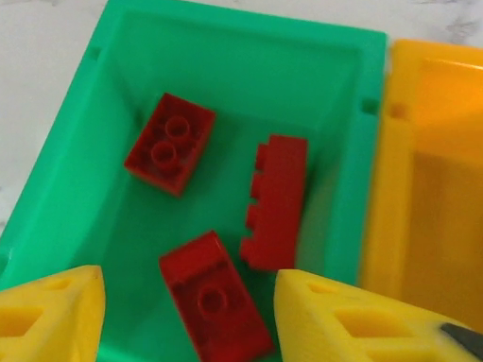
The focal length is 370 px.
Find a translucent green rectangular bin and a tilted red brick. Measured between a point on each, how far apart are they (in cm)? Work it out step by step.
Translucent green rectangular bin: pixel (65, 198), depth: about 15.1 cm
Tilted red brick: pixel (214, 300), depth: about 16.5 cm
Difference across the image: about 7.7 cm
Depth difference = 16.5 - 15.1 = 1.4 cm
Total distance = sqrt(difference across the image^2 + depth difference^2) = sqrt(7.7^2 + 1.4^2) = 7.8 cm
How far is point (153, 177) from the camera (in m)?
0.191
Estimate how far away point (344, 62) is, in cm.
15.3
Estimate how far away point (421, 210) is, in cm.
19.1
